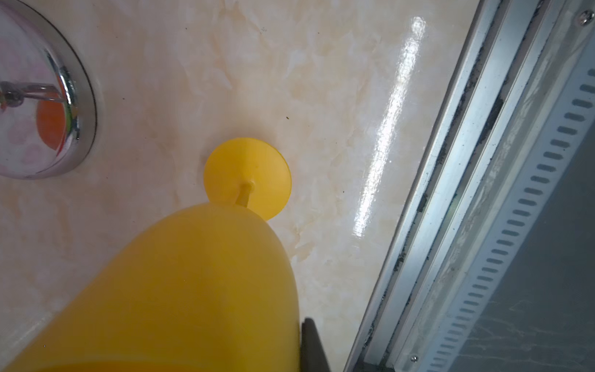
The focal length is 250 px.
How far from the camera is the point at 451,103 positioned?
0.220 meters

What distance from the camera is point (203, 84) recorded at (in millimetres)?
221

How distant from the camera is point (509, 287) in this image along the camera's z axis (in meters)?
0.273

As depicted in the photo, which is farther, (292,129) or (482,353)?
(482,353)

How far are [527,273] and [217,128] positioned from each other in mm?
359

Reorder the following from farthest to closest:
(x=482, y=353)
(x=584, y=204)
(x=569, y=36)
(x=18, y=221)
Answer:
(x=482, y=353) > (x=18, y=221) > (x=584, y=204) > (x=569, y=36)

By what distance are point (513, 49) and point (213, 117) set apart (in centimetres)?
26.1

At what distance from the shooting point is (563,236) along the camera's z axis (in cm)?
25.2

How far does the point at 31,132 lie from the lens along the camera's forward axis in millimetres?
219

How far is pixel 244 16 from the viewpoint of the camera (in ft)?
0.667

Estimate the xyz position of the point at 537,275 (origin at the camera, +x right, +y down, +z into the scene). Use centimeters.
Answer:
(26.5, 9.3, 26.7)

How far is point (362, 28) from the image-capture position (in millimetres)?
204

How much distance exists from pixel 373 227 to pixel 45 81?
1.055 feet

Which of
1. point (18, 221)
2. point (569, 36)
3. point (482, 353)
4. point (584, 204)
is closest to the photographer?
point (569, 36)

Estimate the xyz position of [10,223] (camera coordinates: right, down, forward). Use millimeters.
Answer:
(-321, 39, 271)

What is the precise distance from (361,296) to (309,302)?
6.2 cm

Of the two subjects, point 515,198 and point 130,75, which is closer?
point 130,75

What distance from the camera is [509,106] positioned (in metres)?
0.218

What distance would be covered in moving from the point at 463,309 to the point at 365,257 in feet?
0.447

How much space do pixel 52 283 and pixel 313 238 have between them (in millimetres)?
324

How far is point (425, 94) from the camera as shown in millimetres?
218

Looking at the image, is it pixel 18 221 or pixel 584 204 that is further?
pixel 18 221

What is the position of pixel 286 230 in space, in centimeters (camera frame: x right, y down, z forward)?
(-1.2, 4.5, 26.3)
